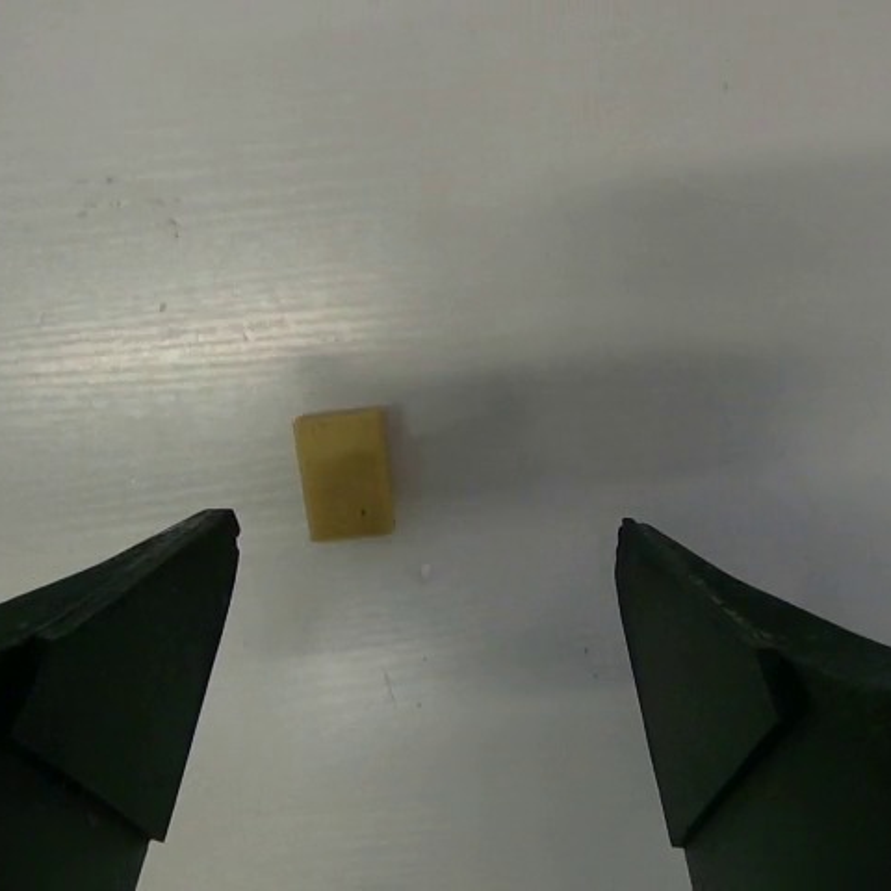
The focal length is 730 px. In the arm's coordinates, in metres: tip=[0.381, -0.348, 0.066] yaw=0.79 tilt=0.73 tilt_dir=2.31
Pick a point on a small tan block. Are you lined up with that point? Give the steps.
Small tan block: pixel (342, 446)
Where the gripper would land if lowered straight down: (420, 486)
Gap right in the picture ≈ -0.020 m
Gap up in the picture ≈ 0.013 m
Picture right, in the arm's axes = (cos(yaw), sin(yaw)) = (cos(0.79), sin(0.79)) = (0.704, 0.710)
Picture up, in the arm's axes = (-sin(yaw), cos(yaw)) = (-0.710, 0.704)
Move = gap right · picture right + gap up · picture up = -0.020 · (0.704, 0.710) + 0.013 · (-0.710, 0.704) = (-0.023, -0.005) m
Target = tip + move = (0.381, -0.348) + (-0.023, -0.005) = (0.358, -0.353) m
Length of the move = √((-0.023)² + (-0.005)²) = 0.024 m
Lined up (within 0.02 m)? 0.024 ≥ 0.02, so no
